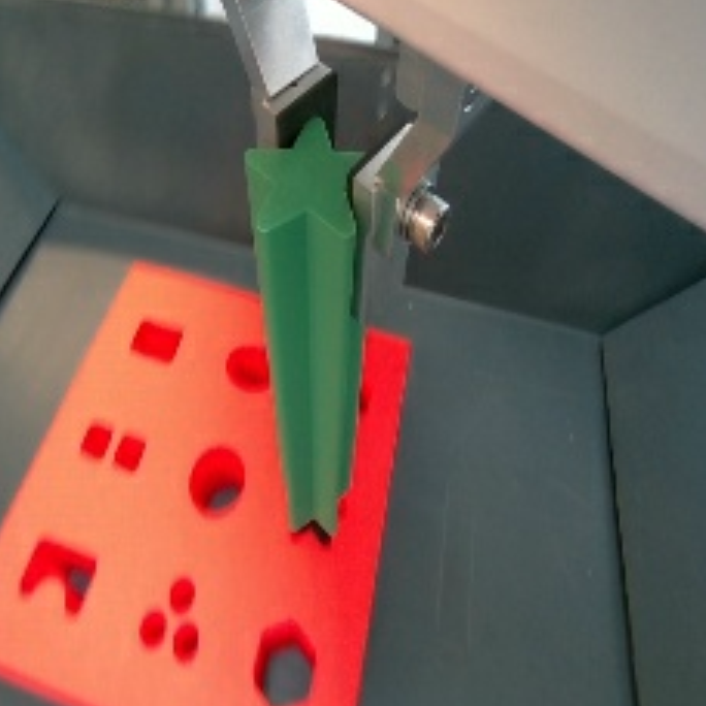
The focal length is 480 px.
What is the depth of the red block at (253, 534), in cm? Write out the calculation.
Actual span ≈ 22.8 cm
Edge pixels: (32, 468), (376, 572)
Span in the image = √((376 - 32)² + (572 - 468)²) = 359 px
Distance = focal length × actual span / span in the image = 480 × 22.8 / 359 = 30.5 cm
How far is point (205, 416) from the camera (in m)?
0.335
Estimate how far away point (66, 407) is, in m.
0.338
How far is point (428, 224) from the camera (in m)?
0.113
